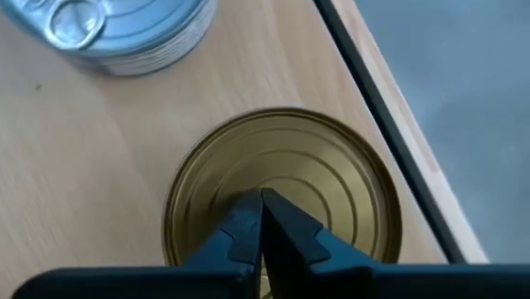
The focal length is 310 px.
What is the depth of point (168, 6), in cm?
10.5
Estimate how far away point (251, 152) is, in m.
0.131
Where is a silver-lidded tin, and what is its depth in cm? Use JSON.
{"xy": [125, 24], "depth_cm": 10.4}
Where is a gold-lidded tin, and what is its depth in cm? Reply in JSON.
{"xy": [286, 149], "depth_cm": 13.0}
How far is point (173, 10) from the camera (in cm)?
10.6
